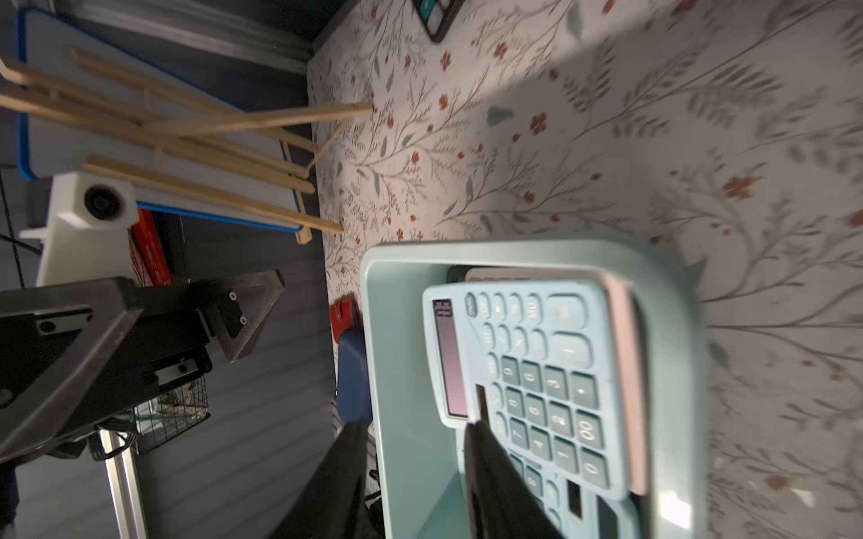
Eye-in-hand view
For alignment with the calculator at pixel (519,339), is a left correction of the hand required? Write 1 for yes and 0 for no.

0

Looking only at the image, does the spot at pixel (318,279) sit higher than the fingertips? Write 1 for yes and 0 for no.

1.

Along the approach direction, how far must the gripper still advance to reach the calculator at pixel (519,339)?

Looks like 10.5 cm.

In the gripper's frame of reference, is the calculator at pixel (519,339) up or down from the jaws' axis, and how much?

Shift 5.0 cm down.

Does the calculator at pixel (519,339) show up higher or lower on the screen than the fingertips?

In the image, the calculator at pixel (519,339) appears higher than the fingertips.

